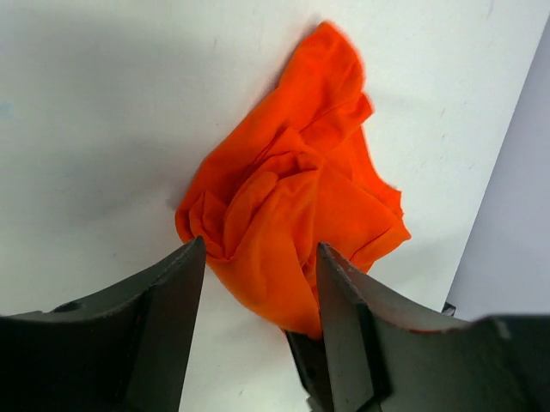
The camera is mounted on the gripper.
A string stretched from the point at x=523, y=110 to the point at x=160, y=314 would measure 78 centimetres.
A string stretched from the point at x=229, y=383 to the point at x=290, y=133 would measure 23 centimetres.
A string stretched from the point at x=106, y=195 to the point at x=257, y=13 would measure 14 centimetres.
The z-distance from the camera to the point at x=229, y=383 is 31 centimetres.
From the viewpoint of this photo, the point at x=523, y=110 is 64 centimetres away.
